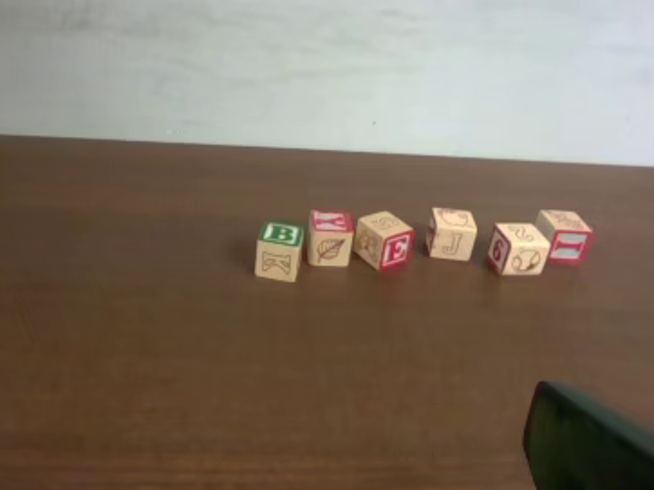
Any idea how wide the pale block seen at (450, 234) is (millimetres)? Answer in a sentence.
In reality, the pale block seen at (450, 234) is 35 mm wide.
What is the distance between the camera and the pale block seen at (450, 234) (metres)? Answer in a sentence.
The distance from the camera to the pale block seen at (450, 234) is 0.445 m.
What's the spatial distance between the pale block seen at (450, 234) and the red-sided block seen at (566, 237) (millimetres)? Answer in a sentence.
In the real scene, the pale block seen at (450, 234) and the red-sided block seen at (566, 237) are separated by 91 mm, point to point.
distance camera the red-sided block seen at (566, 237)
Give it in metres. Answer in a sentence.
The red-sided block seen at (566, 237) appears at a camera distance of 0.449 m.
